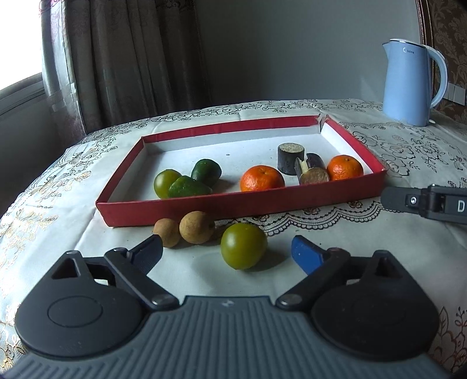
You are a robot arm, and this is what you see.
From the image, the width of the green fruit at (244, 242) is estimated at 33 millimeters.
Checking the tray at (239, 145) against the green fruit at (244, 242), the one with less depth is the green fruit.
